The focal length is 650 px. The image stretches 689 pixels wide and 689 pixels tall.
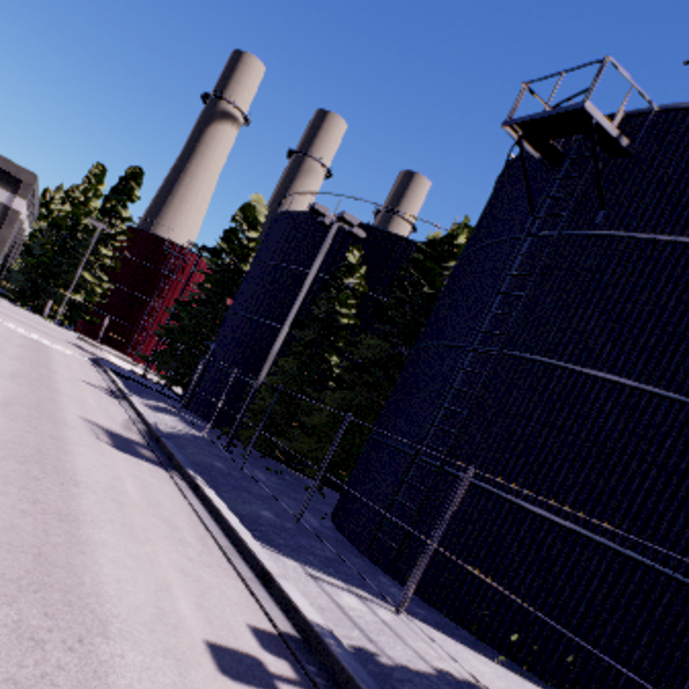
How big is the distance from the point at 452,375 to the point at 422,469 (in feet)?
8.54

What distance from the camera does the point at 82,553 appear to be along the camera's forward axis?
7.44 meters

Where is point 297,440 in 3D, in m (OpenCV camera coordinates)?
(-2.02, 4.04, 26.54)

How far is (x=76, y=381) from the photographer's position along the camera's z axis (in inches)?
962

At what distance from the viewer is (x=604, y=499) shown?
44.3 ft

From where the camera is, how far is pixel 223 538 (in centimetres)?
1136

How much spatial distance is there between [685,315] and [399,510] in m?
7.42

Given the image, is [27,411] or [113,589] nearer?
[113,589]

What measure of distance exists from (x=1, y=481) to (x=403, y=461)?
10950 mm

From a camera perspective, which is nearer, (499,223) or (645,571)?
(645,571)

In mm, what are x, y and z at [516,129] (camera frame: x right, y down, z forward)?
(3961, -5011, 17285)

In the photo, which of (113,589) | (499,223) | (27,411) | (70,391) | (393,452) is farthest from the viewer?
(70,391)

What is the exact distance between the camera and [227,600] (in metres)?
8.46

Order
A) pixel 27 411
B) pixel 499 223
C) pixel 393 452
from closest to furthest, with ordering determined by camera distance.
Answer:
pixel 27 411
pixel 393 452
pixel 499 223

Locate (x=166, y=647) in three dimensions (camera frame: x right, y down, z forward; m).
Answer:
(-1.80, 3.08, 6.13)

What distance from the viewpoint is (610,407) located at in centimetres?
1413

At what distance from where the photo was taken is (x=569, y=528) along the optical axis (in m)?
13.6

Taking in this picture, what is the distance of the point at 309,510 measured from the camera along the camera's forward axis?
20.2 metres

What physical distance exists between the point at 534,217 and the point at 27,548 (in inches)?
561

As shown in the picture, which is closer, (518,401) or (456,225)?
(518,401)

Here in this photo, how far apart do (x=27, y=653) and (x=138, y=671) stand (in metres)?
1.05

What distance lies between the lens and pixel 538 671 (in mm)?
12808

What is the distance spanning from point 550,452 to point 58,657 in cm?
1159
